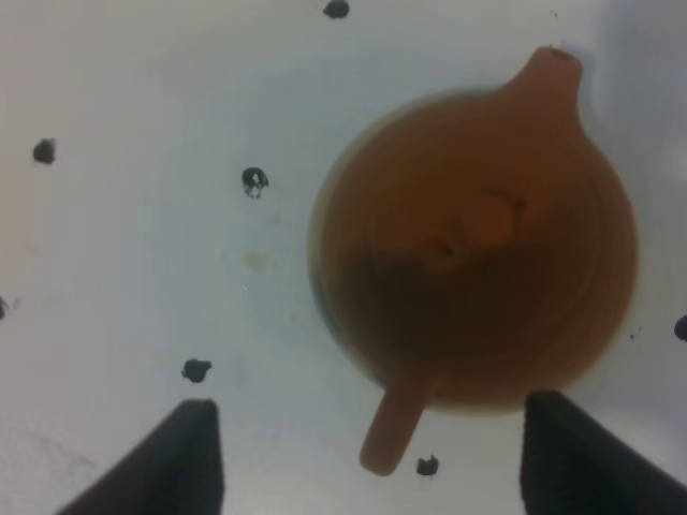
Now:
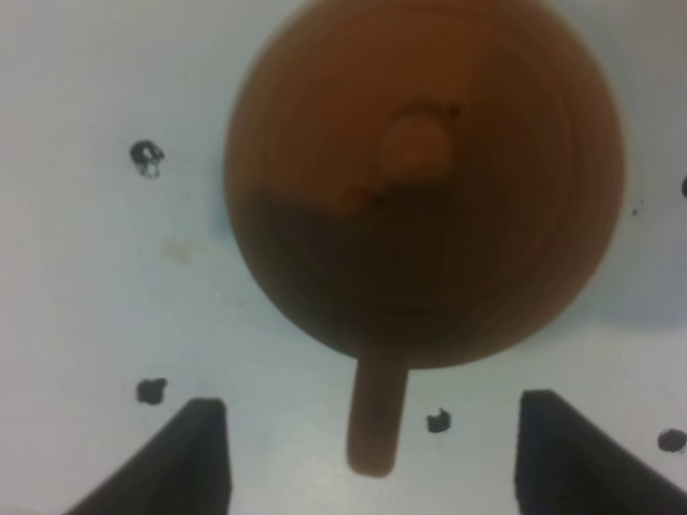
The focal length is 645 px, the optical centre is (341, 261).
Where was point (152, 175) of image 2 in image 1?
[254, 196]
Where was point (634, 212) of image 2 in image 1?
[632, 336]
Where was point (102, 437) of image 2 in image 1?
[142, 397]
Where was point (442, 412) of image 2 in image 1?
[433, 458]
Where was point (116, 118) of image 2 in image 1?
[240, 145]
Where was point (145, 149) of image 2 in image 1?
[255, 175]
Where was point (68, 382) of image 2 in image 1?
[129, 343]
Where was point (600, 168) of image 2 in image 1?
[617, 280]
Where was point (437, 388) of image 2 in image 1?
[435, 437]
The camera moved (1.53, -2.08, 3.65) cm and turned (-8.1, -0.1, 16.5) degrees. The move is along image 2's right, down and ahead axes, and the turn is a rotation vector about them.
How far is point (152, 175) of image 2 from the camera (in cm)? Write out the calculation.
Same point in image 1: (254, 196)
Lens distortion: small
Corrected for the turn = (254, 196) rotated by (8.1, 0.1, -16.5) degrees = (225, 131)
Parallax in x = 225 - 152 = 73 px
Pixels from centre = 225 - 341 = -116 px
Depth = (focal length · move right - pixels from centre · move ahead) / parallax = (645 · 1.53 - (-116) · 3.65) / 73 = (986.85 - (-423.4)) / 73 = 1410.25 / 73 = 19.3 cm
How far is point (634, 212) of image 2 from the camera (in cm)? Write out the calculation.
Same point in image 1: (632, 336)
Lens distortion: small
Corrected for the turn = (632, 336) rotated by (8.1, 0.1, -16.5) degrees = (630, 160)
Parallax in y = 160 - 212 = -52 px
Pixels from centre = 160 - 261 = -101 px
Depth = (focal length · move down - pixels from centre · move ahead) / parallax = (645 · (-2.08) - (-101) · 3.65) / (-52) = (-1341.6 - (-368.65)) / (-52) = -972.95 / (-52) = 18.7 cm
